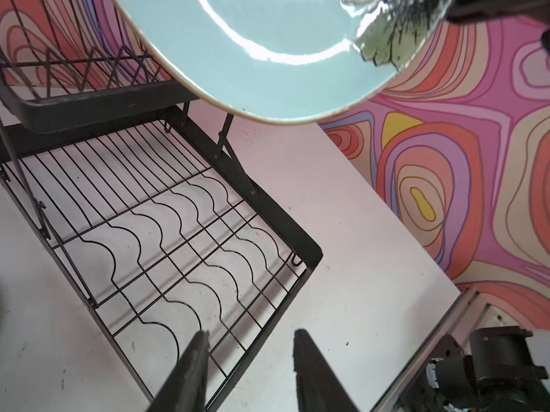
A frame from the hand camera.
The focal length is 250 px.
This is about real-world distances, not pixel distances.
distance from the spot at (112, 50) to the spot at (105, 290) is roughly 47.2 centimeters
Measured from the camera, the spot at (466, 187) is 62.2 centimeters away.
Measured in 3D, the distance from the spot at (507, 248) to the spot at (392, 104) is 41.3 centimeters.
